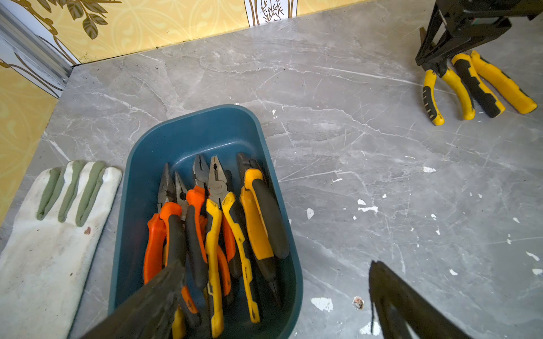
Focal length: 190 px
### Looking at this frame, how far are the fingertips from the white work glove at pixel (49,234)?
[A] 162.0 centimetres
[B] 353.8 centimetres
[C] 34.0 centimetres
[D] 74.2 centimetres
[C] 34.0 centimetres

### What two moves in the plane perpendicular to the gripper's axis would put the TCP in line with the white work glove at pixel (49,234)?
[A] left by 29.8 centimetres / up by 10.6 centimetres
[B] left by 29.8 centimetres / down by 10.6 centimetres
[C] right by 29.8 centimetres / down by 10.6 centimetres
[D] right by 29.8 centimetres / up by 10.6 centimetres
[B] left by 29.8 centimetres / down by 10.6 centimetres

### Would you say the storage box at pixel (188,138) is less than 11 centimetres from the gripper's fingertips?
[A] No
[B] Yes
[A] No

